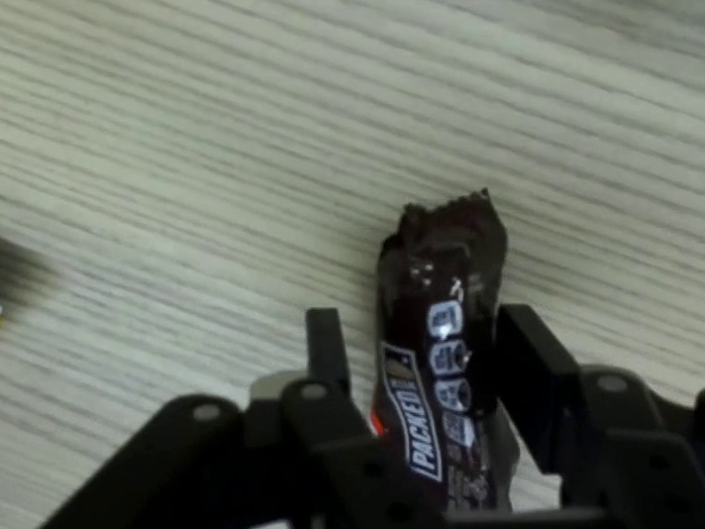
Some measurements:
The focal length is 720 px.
Checking the surface at (333, 468) against the dark wrapped bar at (441, 267), the one with less depth is the surface at (333, 468).
The depth of the surface at (567, 465) is 127 mm.
The dark wrapped bar at (441, 267) and the surface at (337, 64) are 58 mm apart.
The front-to-back separation from the surface at (397, 362) back to the surface at (373, 271) is 28 mm.
